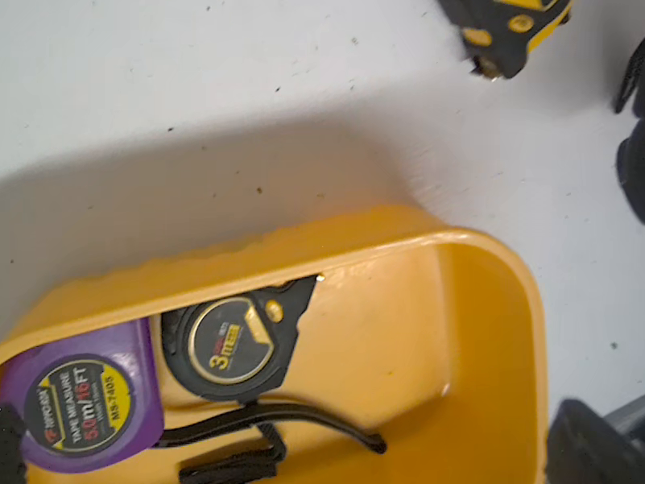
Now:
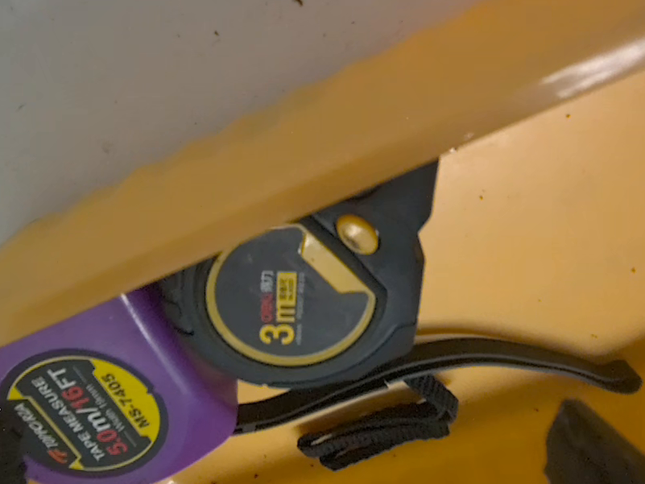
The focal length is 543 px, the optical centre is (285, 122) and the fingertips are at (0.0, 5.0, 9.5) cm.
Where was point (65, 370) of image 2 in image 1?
[84, 370]
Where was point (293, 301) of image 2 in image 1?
[233, 343]
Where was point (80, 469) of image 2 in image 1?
[59, 448]
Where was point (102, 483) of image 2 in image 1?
[69, 463]
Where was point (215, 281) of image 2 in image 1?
[198, 324]
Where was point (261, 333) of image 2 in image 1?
[211, 359]
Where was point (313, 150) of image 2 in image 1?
[274, 263]
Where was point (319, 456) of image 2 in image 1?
out of view
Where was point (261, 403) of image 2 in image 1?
[174, 430]
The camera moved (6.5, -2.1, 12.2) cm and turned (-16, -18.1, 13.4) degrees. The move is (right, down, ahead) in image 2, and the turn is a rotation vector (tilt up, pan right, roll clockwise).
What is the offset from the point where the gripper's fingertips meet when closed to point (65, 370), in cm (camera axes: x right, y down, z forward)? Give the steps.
Match in image 1: (84, 370)
Lens distortion: small
With the camera's turn undone = (84, 370) rotated by (16, 18.1, -13.4) degrees = (310, 212)
Parallax in x = 310 - 65 = 245 px
Pixels from centre = 310 - 285 = 25 px
Depth = (focal length * move right - pixels from centre * move ahead) / parallax = (543 * 6.5 - 25 * 12.2) / 245 = (3529.5 - 305) / 245 = 3224.5 / 245 = 13.2 cm
Right of the camera: about -5.3 cm
Down from the camera: about 5.6 cm
Offset = (right, down, depth) - fingertips = (-5.3, 5.6, 13.2) - (0.0, 5.0, 9.5) = (-5.3, 0.6, 3.7) cm
If I closed now, would that point be between the fingertips? no
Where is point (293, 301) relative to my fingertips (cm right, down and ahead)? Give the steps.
Match in image 1: (233, 343)
Lens distortion: small
With the camera's turn undone = (233, 343) rotated by (16, 18.1, -13.4) degrees = (438, 171)
Parallax in x = 438 - 293 = 145 px
Pixels from centre = 438 - 285 = 153 px
Depth = (focal length * move right - pixels from centre * move ahead) / parallax = (543 * 6.5 - 153 * 12.2) / 145 = (3529.5 - 1866.6) / 145 = 1662.9 / 145 = 11.5 cm
Right of the camera: about 0.2 cm
Down from the camera: about 3.5 cm
Offset = (right, down, depth) - fingertips = (0.2, 3.5, 11.5) - (0.0, 5.0, 9.5) = (0.2, -1.5, 2.0) cm
If I closed now, would that point be between the fingertips? no
